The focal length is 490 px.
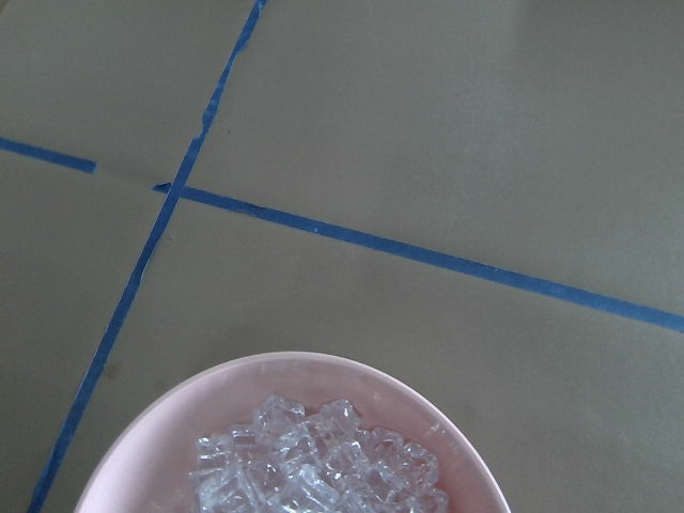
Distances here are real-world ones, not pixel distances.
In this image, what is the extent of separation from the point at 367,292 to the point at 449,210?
84 millimetres

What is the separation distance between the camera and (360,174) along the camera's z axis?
36.8 centimetres

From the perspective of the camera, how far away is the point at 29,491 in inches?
12.76

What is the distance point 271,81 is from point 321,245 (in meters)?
0.147

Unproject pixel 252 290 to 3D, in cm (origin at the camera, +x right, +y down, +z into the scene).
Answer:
(-6.4, 2.5, 35.0)

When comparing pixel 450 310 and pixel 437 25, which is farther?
pixel 437 25

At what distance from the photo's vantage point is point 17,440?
335 mm

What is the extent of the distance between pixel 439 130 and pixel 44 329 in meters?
0.325

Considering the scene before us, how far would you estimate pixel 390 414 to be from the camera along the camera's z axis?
259 mm

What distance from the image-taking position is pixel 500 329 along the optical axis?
325 millimetres

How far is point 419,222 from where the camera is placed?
35.2 cm

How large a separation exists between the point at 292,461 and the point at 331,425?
0.028 m

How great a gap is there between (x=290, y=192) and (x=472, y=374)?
0.596 ft

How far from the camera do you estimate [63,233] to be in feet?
1.245

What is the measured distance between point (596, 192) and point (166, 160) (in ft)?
1.055

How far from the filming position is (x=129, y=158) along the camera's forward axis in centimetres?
39.4

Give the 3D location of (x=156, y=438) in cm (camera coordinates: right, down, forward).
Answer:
(-9.5, 9.3, 25.0)

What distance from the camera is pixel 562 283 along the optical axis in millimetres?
330

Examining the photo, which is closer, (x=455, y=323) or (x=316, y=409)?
(x=316, y=409)

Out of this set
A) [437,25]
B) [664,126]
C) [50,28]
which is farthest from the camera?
[50,28]

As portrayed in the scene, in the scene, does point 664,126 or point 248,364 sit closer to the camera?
point 248,364

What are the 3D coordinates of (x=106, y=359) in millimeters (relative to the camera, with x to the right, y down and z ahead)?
(-166, 73, 346)

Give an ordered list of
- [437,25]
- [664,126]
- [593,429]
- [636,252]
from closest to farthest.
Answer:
[593,429]
[636,252]
[664,126]
[437,25]
